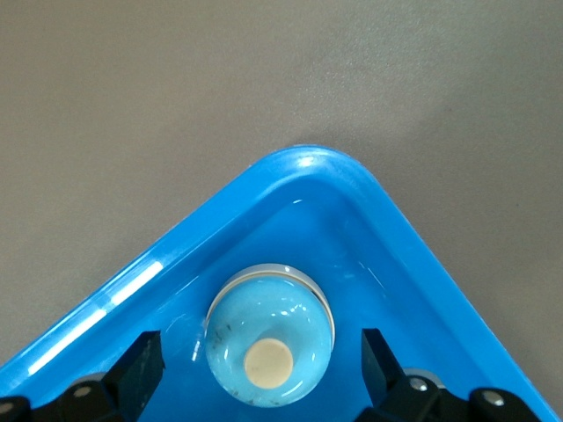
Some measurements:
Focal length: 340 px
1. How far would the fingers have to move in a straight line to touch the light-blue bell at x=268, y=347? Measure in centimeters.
Estimated at 3.0 cm.
